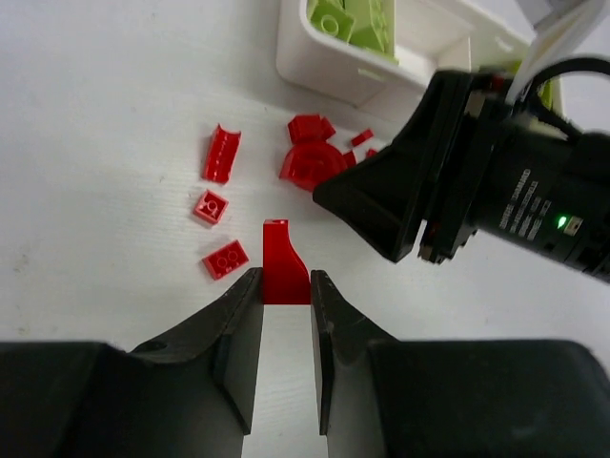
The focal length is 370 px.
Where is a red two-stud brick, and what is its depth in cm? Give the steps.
Position in the image: (211, 207)
Edges: (203, 220), (217, 195)
Size in the image = √((217 - 203)² + (220 - 195)²) = 29 px
Physical size ≈ 1.8 cm
Depth = focal length × physical size / size in the image = 370 × 1.8 / 29 = 23.0 cm
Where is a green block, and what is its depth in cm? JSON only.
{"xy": [329, 18], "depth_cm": 24.7}
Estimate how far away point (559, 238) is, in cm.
16.5
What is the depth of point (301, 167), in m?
0.262
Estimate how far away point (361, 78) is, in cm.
26.2
